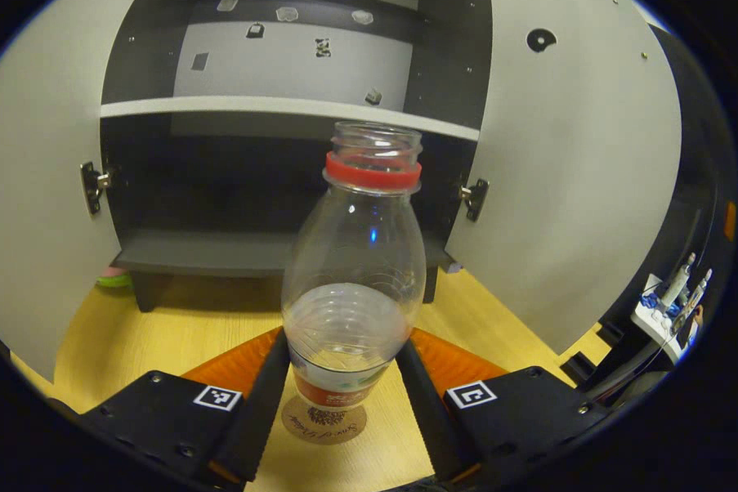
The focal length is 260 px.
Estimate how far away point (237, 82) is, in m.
0.424
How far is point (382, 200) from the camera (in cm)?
9.0
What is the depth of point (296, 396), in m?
0.219
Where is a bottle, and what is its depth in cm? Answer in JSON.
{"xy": [356, 270], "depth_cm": 9.4}
